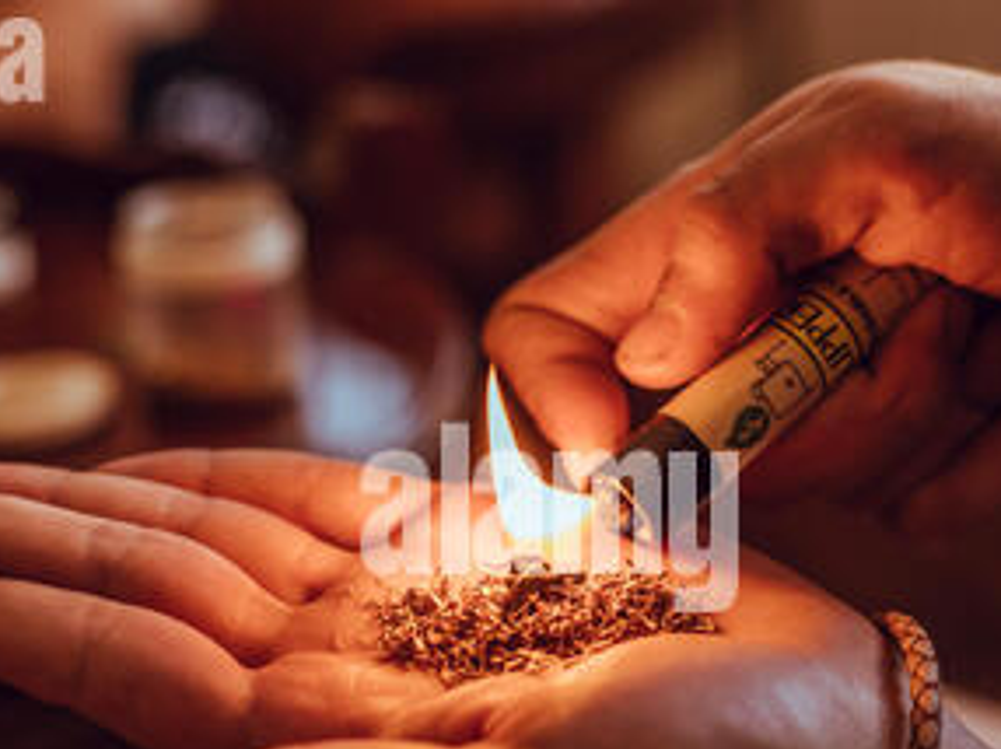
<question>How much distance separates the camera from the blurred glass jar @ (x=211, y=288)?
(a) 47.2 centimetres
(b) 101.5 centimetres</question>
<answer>a</answer>
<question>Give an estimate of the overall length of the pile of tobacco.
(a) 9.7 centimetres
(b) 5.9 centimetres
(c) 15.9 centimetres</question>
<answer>b</answer>
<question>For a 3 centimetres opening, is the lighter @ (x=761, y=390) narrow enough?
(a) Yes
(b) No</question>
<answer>a</answer>
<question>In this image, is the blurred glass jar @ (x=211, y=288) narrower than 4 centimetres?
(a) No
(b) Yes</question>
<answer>a</answer>
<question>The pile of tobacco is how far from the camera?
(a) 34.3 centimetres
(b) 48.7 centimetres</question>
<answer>a</answer>
